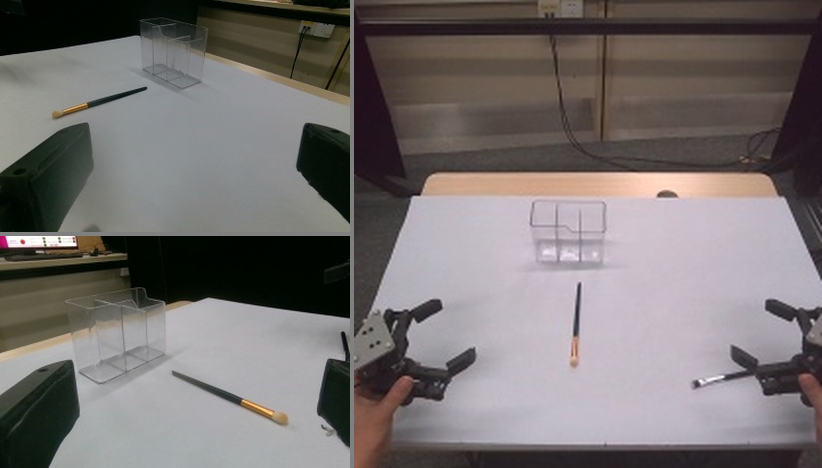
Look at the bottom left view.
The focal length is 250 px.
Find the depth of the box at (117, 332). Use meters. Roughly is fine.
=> ~0.31 m
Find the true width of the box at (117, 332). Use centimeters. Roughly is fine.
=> ~13 cm
